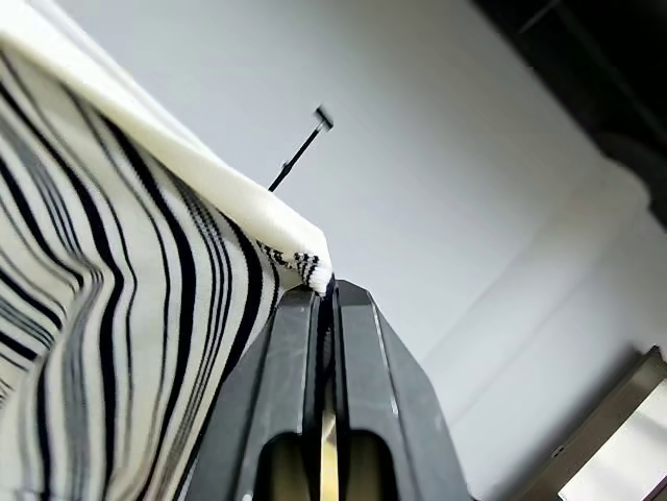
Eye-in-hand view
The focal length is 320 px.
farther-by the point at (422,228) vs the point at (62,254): 1323 mm
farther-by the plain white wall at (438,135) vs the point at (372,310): 1319 mm
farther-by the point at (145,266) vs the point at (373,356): 46 mm
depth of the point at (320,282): 79 mm
